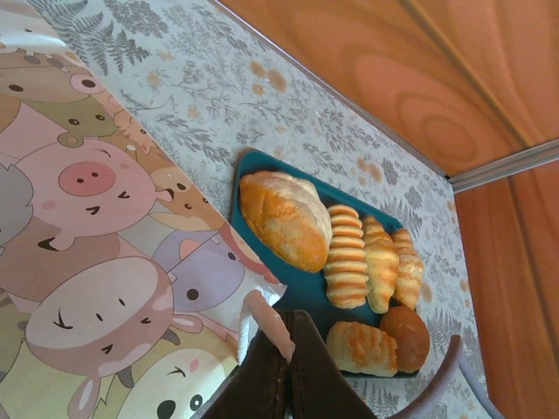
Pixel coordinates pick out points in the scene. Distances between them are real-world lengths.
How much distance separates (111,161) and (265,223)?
213 millimetres

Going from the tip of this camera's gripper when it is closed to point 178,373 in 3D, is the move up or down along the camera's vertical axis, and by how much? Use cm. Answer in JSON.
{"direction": "down", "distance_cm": 4.1}

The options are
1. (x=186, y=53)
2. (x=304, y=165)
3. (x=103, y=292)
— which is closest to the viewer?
(x=103, y=292)

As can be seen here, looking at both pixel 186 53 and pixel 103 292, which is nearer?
pixel 103 292

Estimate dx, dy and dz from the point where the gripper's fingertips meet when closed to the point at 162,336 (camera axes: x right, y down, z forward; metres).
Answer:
(-0.057, 0.027, 0.064)

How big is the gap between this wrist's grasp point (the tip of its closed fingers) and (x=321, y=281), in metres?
0.381

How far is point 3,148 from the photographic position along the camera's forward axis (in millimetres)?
178

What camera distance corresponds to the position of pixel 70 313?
0.508 feet

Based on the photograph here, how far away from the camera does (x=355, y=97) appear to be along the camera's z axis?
28.30 inches

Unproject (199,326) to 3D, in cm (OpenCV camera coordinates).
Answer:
(-4.0, 5.8, 16.7)

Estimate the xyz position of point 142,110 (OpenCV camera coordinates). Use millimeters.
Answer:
(-152, -109, 377)

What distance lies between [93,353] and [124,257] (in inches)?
1.89

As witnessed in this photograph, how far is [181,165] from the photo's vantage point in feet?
1.274

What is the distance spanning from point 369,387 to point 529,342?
457 mm

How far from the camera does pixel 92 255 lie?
0.566 ft

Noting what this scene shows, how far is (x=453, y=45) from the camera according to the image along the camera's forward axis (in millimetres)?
601

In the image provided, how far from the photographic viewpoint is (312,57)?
63.4 centimetres

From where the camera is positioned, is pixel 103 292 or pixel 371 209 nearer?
pixel 103 292

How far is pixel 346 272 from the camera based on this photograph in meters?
0.454

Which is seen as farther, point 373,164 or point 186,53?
point 373,164

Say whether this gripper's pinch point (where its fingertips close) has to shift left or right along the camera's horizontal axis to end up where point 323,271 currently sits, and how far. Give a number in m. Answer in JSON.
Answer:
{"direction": "right", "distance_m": 0.058}

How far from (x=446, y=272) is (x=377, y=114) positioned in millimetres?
379

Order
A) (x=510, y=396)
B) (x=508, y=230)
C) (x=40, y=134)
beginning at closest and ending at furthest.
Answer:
(x=40, y=134) < (x=510, y=396) < (x=508, y=230)

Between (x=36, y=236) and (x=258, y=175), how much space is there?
0.278 metres

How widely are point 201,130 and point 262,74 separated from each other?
0.568ft

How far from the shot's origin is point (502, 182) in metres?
0.869

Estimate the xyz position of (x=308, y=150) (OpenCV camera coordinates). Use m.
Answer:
(0.046, -0.094, 0.551)
